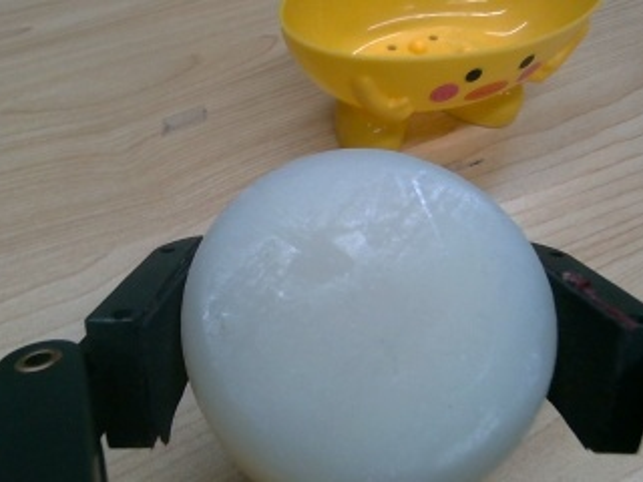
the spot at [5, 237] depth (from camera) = 0.16 meters
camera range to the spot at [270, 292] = 0.07 meters
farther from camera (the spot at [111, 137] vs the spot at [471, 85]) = the spot at [111, 137]
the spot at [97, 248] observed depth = 0.16 meters
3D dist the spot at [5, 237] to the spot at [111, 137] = 0.06 meters
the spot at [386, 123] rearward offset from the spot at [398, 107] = 0.03 meters
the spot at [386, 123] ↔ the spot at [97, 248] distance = 0.12 meters
